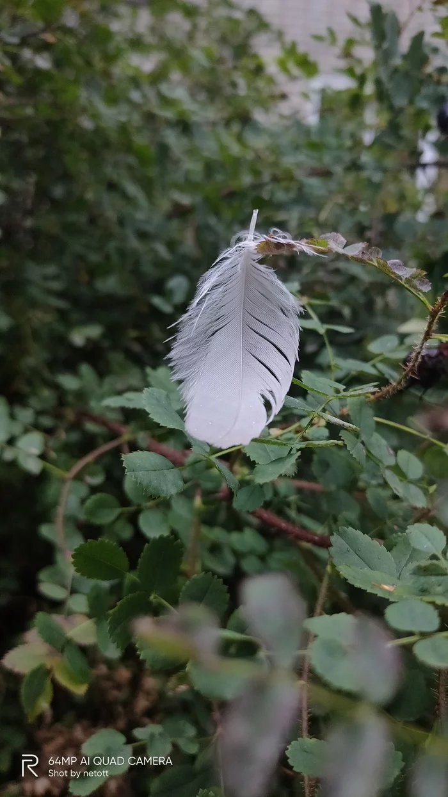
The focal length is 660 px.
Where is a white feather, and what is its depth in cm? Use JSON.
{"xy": [235, 346], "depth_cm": 22.2}
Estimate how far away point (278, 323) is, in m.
0.23
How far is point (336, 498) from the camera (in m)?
0.27
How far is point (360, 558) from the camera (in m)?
0.21
